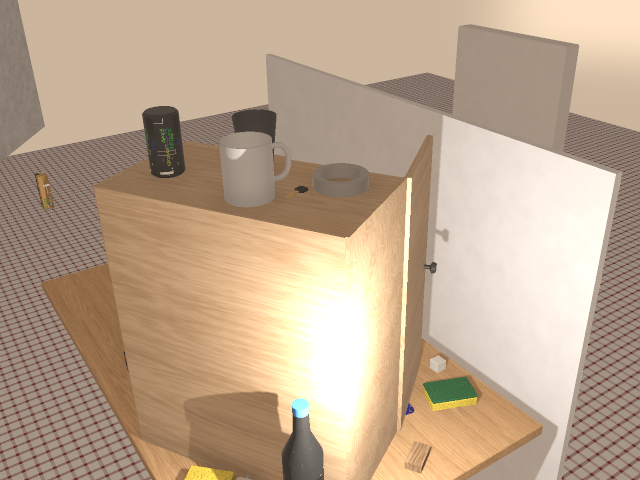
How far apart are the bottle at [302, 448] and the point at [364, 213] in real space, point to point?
The vector from the bottle at [302, 448] to the point at [364, 213] has a length of 0.4 m.
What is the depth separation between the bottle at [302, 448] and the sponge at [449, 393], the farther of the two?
Along the optical axis, the sponge at [449, 393] is offset behind the bottle at [302, 448] by 0.4 m.
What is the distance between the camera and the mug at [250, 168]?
The distance from the camera to the mug at [250, 168] comes out to 1.1 m.
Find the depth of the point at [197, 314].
The distance between the lens and the point at [197, 314] is 1.3 m.
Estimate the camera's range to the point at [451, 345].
Relative to the camera, the point at [451, 345] sits at a depth of 1.9 m.
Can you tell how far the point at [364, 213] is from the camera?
From the viewpoint of this photo, the point at [364, 213] is 1.1 m away.
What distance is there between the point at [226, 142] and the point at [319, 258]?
The actual distance between the point at [226, 142] and the point at [319, 258] is close to 0.3 m.
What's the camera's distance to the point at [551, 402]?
In this image, the depth of the point at [551, 402] is roughly 1.6 m.
